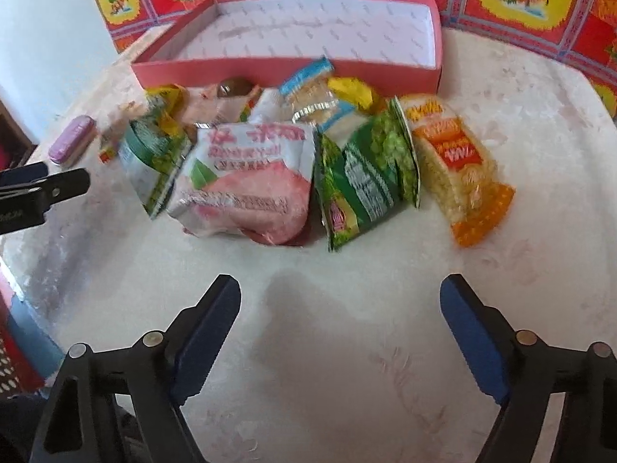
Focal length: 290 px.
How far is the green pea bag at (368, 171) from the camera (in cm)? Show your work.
True size ≈ 5.1 cm
Edges: (318, 197), (413, 150)
Apparent size = √((413 - 318)² + (197 - 150)²) = 106 px
Distance = focal length × true size / apparent size = 290 × 5.1 / 106 = 14.0 cm
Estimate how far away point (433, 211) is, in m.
0.15
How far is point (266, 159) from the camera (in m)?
0.14
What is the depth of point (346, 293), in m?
0.13
